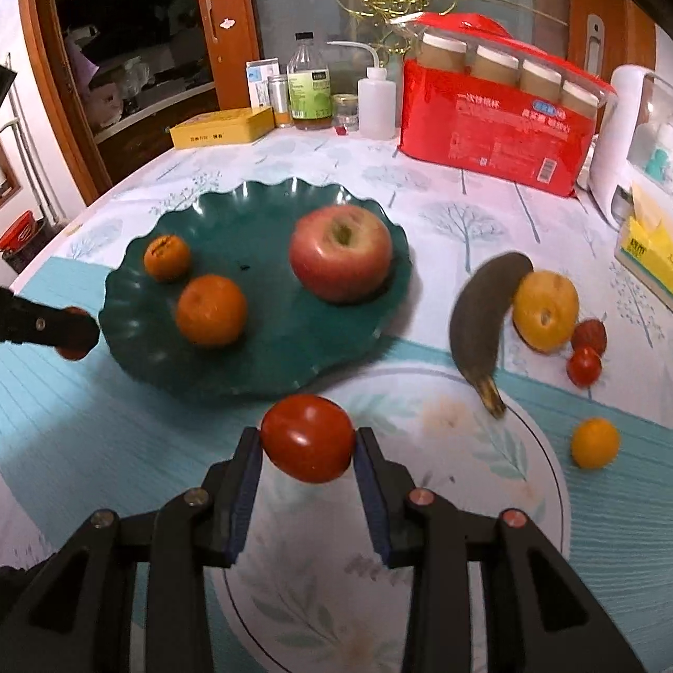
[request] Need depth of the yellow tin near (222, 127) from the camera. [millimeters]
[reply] About 444 mm from the camera.
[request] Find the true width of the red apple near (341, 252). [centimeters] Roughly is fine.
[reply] The red apple near (341, 252): about 6 cm.
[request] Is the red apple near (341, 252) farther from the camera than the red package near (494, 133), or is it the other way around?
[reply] The red package is the more distant one.
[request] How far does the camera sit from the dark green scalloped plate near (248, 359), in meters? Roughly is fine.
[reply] Its depth is about 0.19 m.
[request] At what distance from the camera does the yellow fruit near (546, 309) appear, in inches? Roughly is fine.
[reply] 6 in, roughly.
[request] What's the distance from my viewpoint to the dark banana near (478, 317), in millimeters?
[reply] About 176 mm from the camera.
